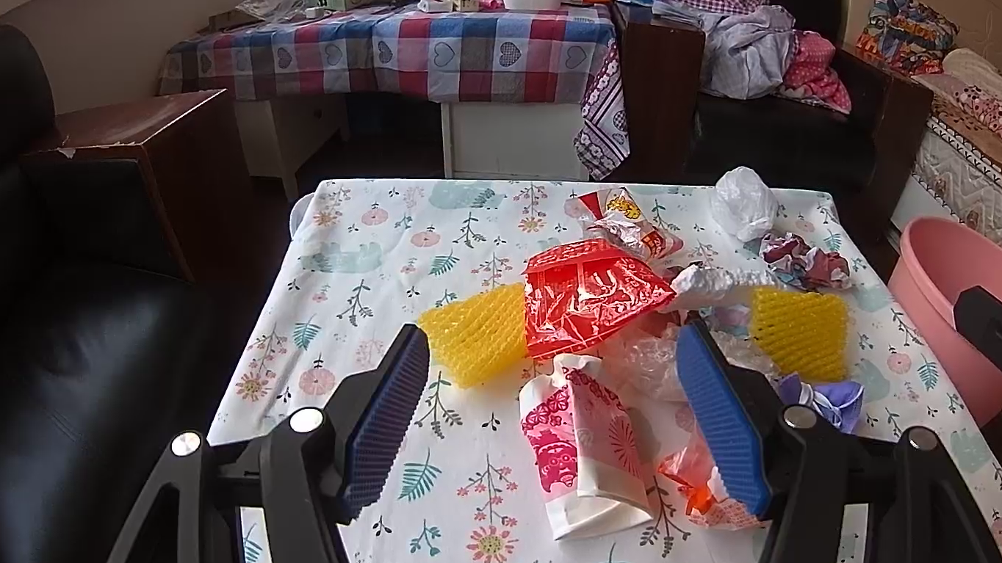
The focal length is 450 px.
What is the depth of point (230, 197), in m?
0.510
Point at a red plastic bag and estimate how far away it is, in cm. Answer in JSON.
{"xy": [585, 288], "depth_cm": 25.8}
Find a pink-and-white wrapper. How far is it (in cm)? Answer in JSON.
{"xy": [577, 423], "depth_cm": 18.7}
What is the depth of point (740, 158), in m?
1.010
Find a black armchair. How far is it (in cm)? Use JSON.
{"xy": [859, 158], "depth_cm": 101.1}
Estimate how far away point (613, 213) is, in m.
0.326
